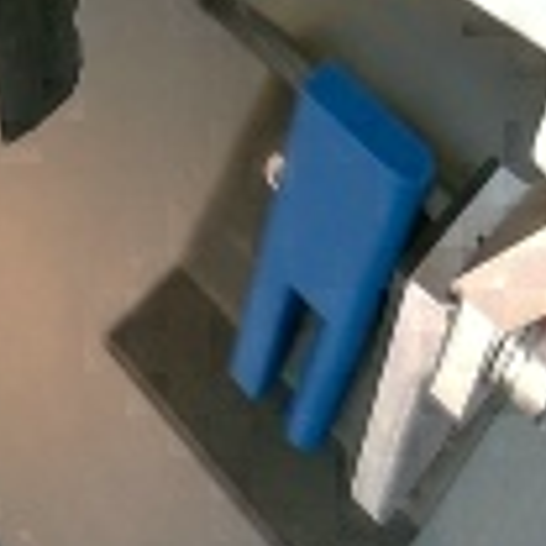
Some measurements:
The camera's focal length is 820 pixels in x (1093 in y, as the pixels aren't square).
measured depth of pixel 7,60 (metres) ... 0.151
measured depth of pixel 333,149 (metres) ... 0.234
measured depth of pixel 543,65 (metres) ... 0.287
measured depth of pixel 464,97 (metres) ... 0.294
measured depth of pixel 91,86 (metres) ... 0.349
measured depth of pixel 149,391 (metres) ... 0.298
